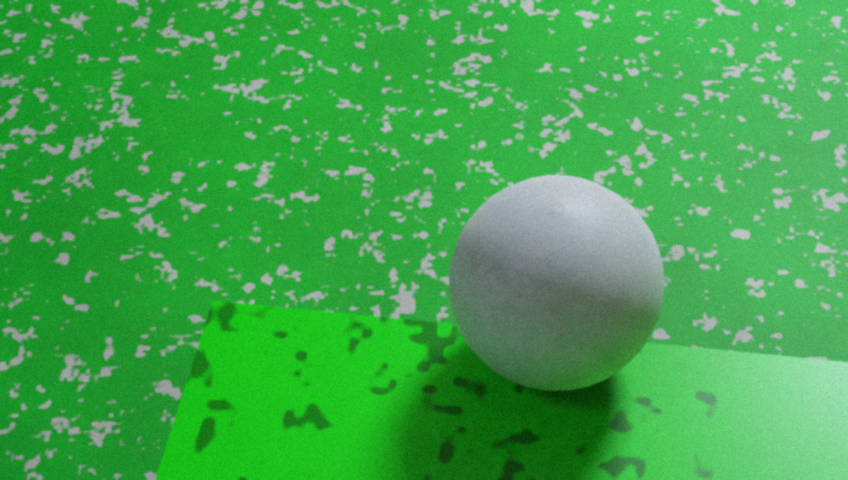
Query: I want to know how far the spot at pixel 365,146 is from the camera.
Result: 16.4 inches
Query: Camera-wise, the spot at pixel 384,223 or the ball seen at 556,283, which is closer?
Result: the ball seen at 556,283
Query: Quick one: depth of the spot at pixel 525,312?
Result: 12.9 inches
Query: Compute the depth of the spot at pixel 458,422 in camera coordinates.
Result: 13.9 inches
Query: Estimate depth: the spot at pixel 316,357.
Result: 14.5 inches
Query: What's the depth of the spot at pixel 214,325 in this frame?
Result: 14.8 inches
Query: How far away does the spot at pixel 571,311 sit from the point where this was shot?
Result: 12.9 inches
